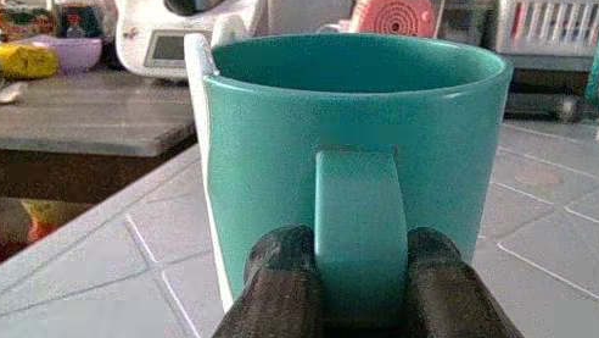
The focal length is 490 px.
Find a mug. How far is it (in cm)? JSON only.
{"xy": [351, 169], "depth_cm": 9.3}
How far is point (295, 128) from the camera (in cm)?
9.8
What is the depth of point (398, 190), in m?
0.09
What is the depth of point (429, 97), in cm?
9.6
